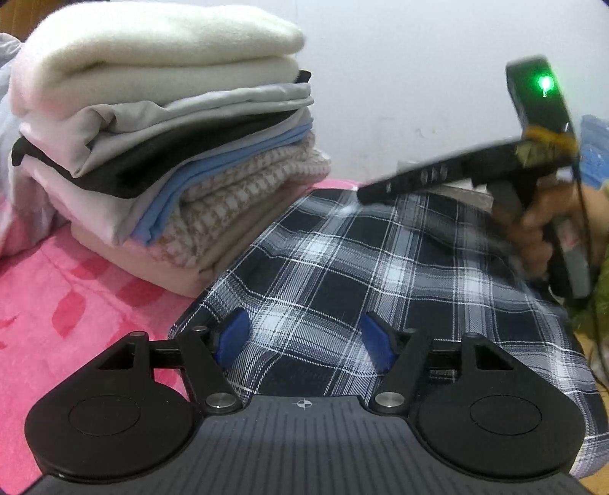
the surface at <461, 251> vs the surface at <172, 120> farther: The surface at <461, 251>.
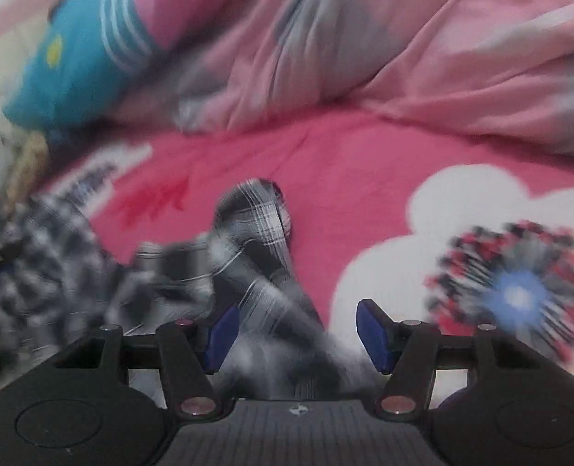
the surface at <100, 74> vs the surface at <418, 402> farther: The surface at <100, 74>.
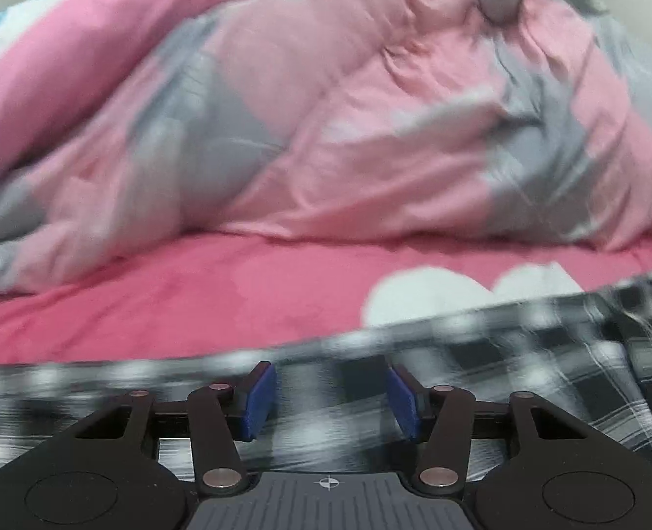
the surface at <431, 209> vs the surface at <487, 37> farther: The surface at <487, 37>.
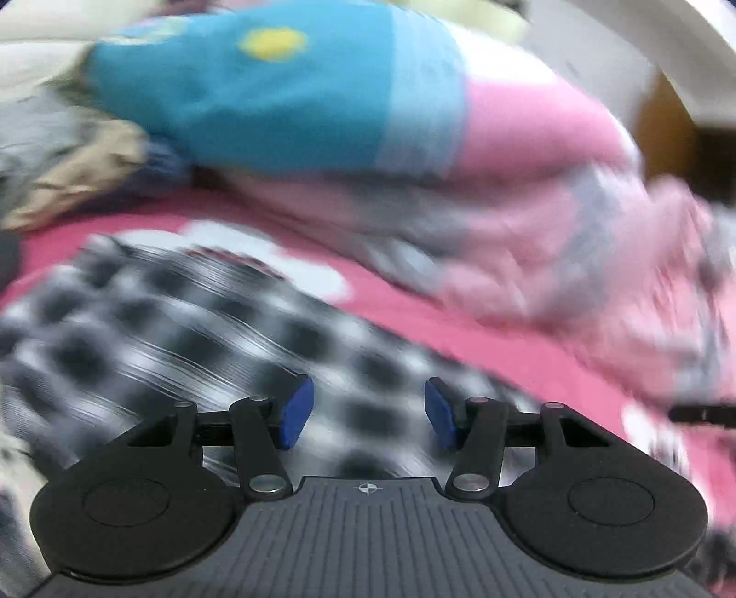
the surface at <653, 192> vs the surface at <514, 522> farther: The surface at <653, 192>.
